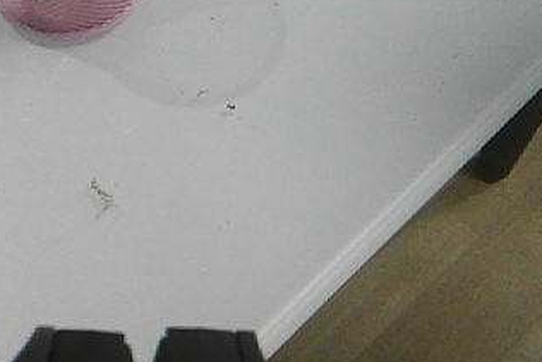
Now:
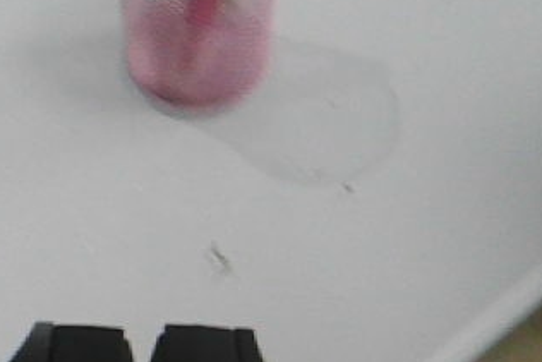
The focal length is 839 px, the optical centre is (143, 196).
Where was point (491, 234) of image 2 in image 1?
[375, 142]
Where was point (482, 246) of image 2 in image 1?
[367, 155]
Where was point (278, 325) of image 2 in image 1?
[167, 255]
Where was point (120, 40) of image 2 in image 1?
out of view
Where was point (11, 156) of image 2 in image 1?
out of view
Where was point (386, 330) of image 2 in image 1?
[276, 251]
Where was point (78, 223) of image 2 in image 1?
out of view
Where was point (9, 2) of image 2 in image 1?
out of view
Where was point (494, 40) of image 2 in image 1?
out of view
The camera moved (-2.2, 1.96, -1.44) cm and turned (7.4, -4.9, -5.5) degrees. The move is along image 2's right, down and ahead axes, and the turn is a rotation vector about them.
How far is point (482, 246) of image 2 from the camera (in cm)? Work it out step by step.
Same point in image 1: (367, 155)
Lens distortion: small
Corrected for the turn = (367, 155) rotated by (-7.4, 4.9, 5.5) degrees = (445, 290)
Shift in y = 290 - 246 = 44 px
Pixels from centre = 290 - 196 = 94 px
Depth = (focal length * move down - pixels from centre * move ahead) / shift = (839 * 1.96 - 94 * (-1.44)) / 44 = (1644.44 - (-135.36)) / 44 = 1779.8 / 44 = 40.4 cm
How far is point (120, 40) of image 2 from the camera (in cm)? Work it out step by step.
Same point in image 1: out of view, so can't triangulate
Estimated depth: about 47.5 cm
